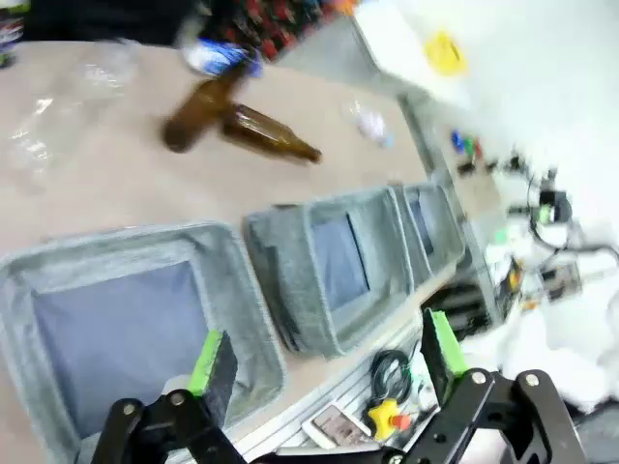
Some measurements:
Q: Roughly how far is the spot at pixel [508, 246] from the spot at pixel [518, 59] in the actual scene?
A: 1.93 m
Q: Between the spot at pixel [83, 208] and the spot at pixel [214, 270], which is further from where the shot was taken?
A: the spot at pixel [214, 270]
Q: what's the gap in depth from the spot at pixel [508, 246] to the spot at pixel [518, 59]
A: 0.59 m
